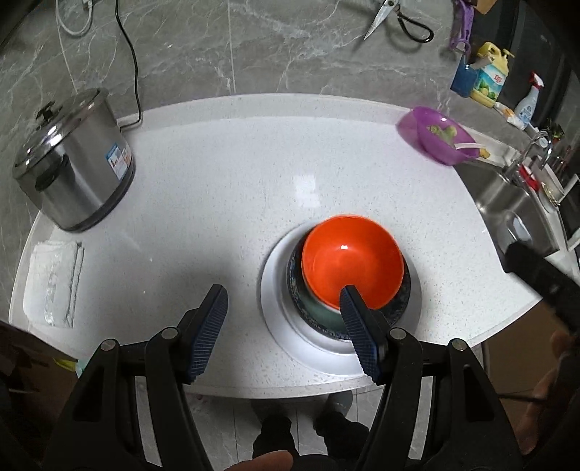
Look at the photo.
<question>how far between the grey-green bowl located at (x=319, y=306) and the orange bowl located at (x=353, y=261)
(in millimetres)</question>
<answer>76 mm</answer>
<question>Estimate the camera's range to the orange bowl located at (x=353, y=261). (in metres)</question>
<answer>0.259 m</answer>
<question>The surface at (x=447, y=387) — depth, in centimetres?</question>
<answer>4.8 cm</answer>
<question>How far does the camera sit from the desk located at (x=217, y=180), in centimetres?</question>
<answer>38.8 cm</answer>
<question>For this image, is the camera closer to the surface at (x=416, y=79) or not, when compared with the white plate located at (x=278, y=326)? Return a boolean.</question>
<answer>false</answer>
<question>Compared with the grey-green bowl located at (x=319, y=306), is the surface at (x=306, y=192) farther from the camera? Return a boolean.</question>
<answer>true</answer>
